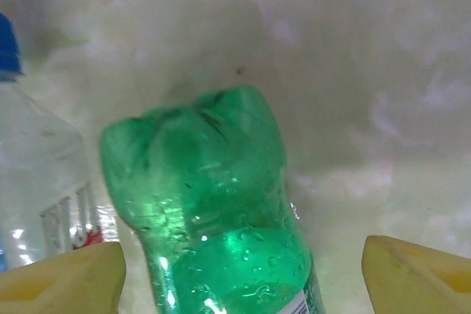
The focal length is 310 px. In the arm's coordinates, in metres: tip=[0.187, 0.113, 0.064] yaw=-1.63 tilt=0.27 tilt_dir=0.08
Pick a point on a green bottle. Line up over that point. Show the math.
Green bottle: pixel (220, 205)
Going straight down, the gripper lands at: (243, 245)
Offset right in the picture ≈ -0.007 m
Offset up in the picture ≈ 0.015 m
Picture right, in the arm's axes = (cos(yaw), sin(yaw)) = (cos(-1.63), sin(-1.63)) = (-0.059, -0.998)
Picture up, in the arm's axes = (-sin(yaw), cos(yaw)) = (0.998, -0.059)
Move = offset right * picture right + offset up * picture up = -0.007 * (-0.059, -0.998) + 0.015 * (0.998, -0.059) = (0.015, 0.006) m
New position = tip + move = (0.187, 0.113) + (0.015, 0.006) = (0.202, 0.119) m
Length of the move = sqrt(0.015^2 + 0.006^2) = 0.016 m
Already lined up (within 0.02 m)? 0.016 < 0.02, so yes
